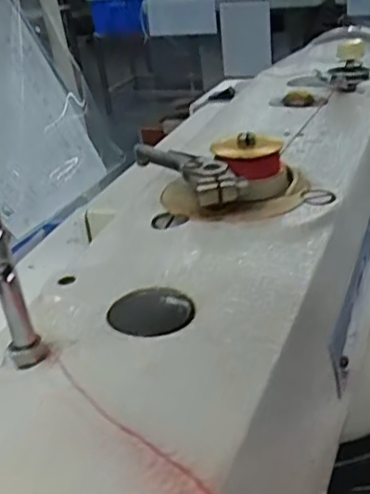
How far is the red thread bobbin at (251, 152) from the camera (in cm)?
20.9
